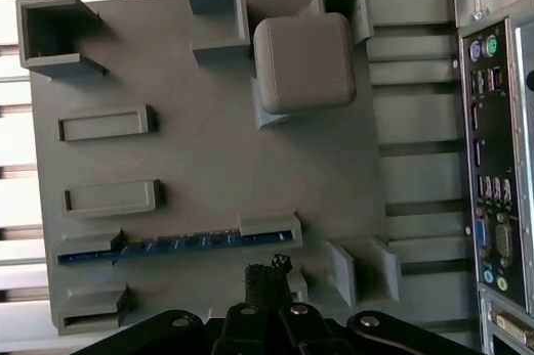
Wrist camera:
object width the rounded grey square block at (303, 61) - 2.9 cm
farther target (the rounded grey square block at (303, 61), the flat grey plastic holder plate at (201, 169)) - the flat grey plastic holder plate
